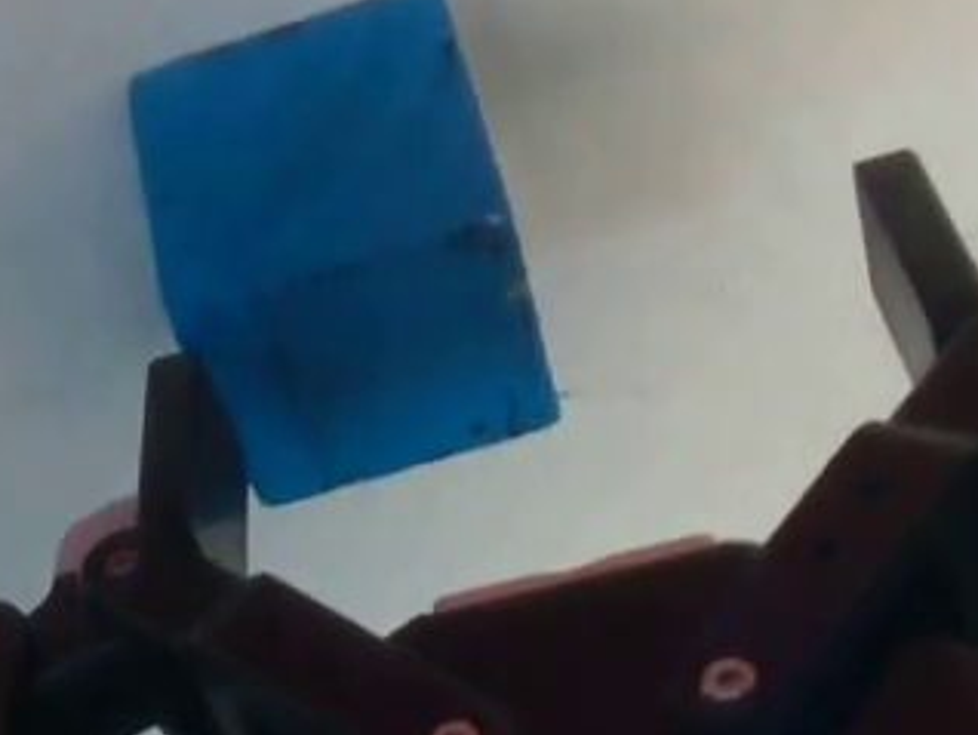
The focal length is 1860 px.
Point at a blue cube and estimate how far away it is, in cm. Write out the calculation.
Location: (327, 198)
Endpoints: (272, 33), (399, 470)
Apparent size = sqrt((399 - 272)^2 + (470 - 33)^2) = 455 px
Real size: about 6.6 cm
Depth = focal length * real size / apparent size = 1860 * 6.6 / 455 = 27.0 cm
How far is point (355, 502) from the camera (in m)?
0.374
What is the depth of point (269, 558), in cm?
38.5
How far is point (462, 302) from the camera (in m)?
0.255
